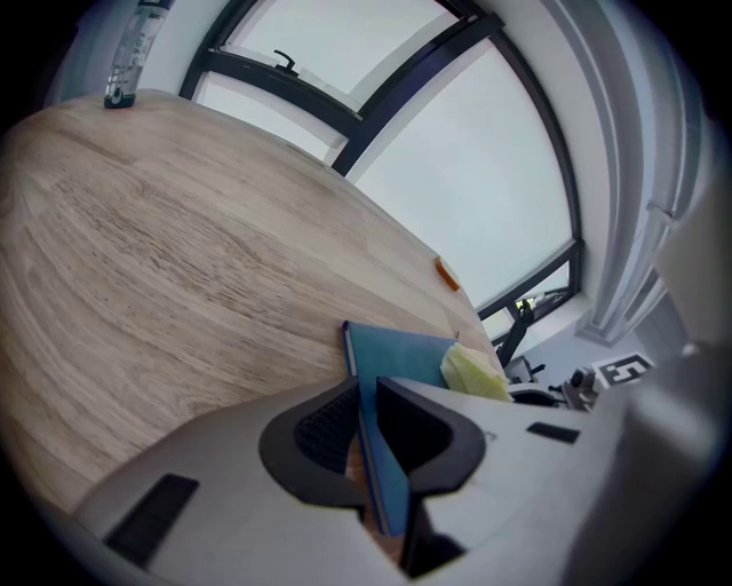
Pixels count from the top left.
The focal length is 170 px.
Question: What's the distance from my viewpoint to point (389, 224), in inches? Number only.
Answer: 16.8

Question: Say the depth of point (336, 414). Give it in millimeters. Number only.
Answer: 75

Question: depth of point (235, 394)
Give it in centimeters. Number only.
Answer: 6.5

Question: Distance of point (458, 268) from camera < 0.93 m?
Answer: no

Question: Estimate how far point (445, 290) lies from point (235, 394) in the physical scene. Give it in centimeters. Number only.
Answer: 43.8

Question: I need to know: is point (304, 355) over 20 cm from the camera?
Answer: no

